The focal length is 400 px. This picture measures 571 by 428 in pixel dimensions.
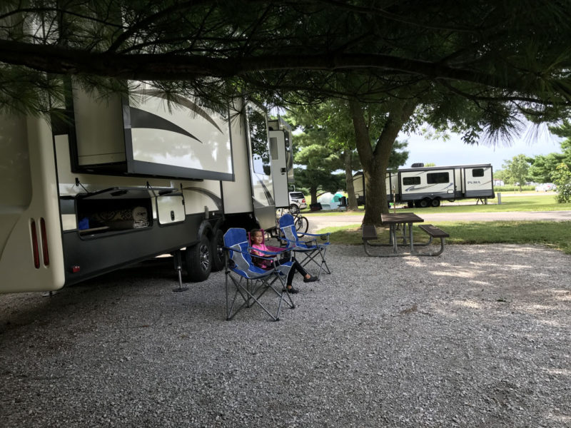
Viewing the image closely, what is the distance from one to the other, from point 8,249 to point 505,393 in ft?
11.3

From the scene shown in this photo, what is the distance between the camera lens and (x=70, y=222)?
10.2ft

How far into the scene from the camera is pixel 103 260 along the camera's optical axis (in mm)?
3490

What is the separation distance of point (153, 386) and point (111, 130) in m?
1.98

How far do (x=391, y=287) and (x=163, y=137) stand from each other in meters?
3.25

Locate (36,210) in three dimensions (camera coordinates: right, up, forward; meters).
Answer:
(-1.78, 0.03, 2.86)

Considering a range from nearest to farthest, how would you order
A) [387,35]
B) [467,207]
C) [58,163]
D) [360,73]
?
[387,35], [360,73], [58,163], [467,207]

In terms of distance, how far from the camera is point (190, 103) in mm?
3732

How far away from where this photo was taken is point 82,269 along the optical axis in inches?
126

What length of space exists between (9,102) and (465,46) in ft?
8.02

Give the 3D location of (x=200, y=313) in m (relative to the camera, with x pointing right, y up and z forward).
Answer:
(-0.90, -1.06, 4.27)

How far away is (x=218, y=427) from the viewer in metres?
2.17

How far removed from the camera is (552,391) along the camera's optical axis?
237 cm

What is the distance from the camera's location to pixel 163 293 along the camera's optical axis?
5246mm

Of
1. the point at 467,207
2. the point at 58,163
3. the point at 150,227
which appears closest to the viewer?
the point at 58,163

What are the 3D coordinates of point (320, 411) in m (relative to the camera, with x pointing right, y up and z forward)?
(0.20, -1.12, 2.26)

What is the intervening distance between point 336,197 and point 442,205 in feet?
22.4

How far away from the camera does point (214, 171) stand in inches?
202

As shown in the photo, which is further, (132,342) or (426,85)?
(132,342)

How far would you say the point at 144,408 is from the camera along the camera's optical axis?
2385mm

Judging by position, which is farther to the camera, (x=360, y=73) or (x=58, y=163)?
(x=58, y=163)

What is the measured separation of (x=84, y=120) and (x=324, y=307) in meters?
2.89

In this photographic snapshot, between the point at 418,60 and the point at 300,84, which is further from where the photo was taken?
the point at 300,84
